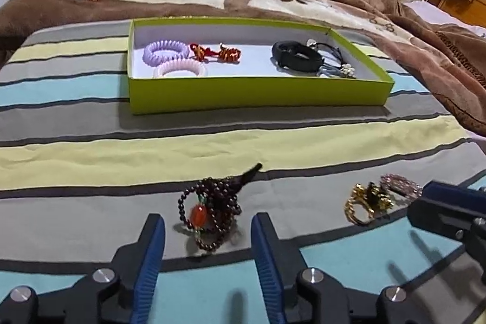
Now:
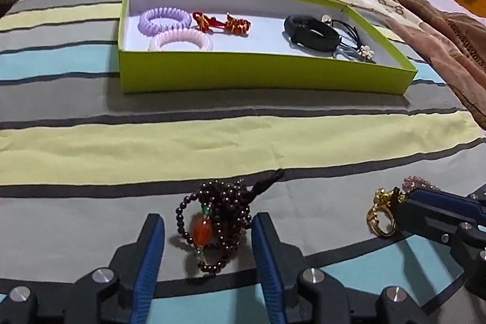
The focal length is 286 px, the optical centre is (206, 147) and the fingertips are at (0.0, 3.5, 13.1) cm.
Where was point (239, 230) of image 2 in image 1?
[229, 217]
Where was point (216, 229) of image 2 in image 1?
[210, 215]
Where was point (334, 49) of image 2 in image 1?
[318, 69]
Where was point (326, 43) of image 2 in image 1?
[310, 65]
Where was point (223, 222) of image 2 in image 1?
[216, 210]
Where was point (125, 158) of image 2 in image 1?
[135, 165]
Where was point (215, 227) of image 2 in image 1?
[209, 213]
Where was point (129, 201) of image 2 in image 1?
[139, 197]
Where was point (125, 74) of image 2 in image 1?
[134, 98]
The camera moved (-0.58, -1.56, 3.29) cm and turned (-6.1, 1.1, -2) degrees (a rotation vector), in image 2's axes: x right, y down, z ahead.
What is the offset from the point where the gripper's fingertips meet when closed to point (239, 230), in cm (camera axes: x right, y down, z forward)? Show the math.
Same point in image 1: (229, 217)
Lens distortion: small
Corrected for the turn = (229, 217) rotated by (6.1, -1.1, 2) degrees = (221, 186)
Shift in y = 186 - 230 = -44 px
Pixels from centre = 186 - 147 = 39 px
Depth = (focal length * move down - pixels from centre * move ahead) / shift = (286 * (-1.56) - 39 * 3.29) / (-44) = (-446.16 - 128.31) / (-44) = -574.47 / (-44) = 13.1 cm
Right of the camera = (x - centre x) * depth / focal length = (239 - 206) * 13.1 / 286 = 1.5 cm
Down from the camera = (y - centre y) * depth / focal length = (230 - 147) * 13.1 / 286 = 3.8 cm
Offset = (right, down, depth) - fingertips = (1.5, 3.8, 13.1) - (0.0, 3.5, 13.1) = (1.5, 0.3, 0.0) cm
Between the fingers? yes
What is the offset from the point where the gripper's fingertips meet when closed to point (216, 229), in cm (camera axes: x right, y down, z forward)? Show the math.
Same point in image 1: (210, 215)
Lens distortion: small
Corrected for the turn = (210, 215) rotated by (6.1, -1.1, 2) degrees = (203, 184)
Shift in y = 184 - 229 = -45 px
Pixels from centre = 184 - 147 = 37 px
Depth = (focal length * move down - pixels from centre * move ahead) / shift = (286 * (-1.56) - 37 * 3.29) / (-45) = (-446.16 - 121.73) / (-45) = -567.89 / (-45) = 12.6 cm
Right of the camera = (x - centre x) * depth / focal length = (216 - 206) * 12.6 / 286 = 0.4 cm
Down from the camera = (y - centre y) * depth / focal length = (229 - 147) * 12.6 / 286 = 3.6 cm
Offset = (right, down, depth) - fingertips = (0.4, 3.6, 12.6) - (0.0, 3.5, 13.1) = (0.4, 0.1, -0.5) cm
Between the fingers? yes
